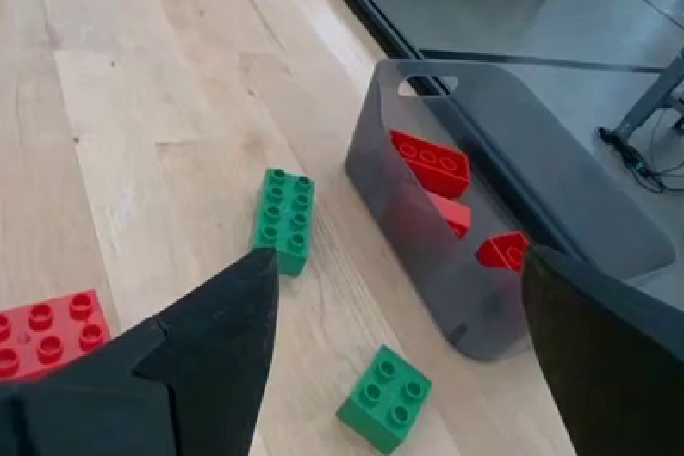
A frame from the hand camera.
In this image, is the green block at pixel column 381, row 408 narrower than 2 cm? (yes/no) Answer: no
Which is farther away in this picture, the red block at pixel column 9, row 345 or the green block at pixel column 381, row 408? Answer: the green block
What's the z-distance of the gray bin at pixel column 541, row 193 from the camera? Report lengths in centimeters. Answer: 41.1 cm
Estimate the distance that separates the red block at pixel column 9, row 345 and the gray bin at pixel column 541, row 193. Report lengths in centimeters. Answer: 34.1 cm
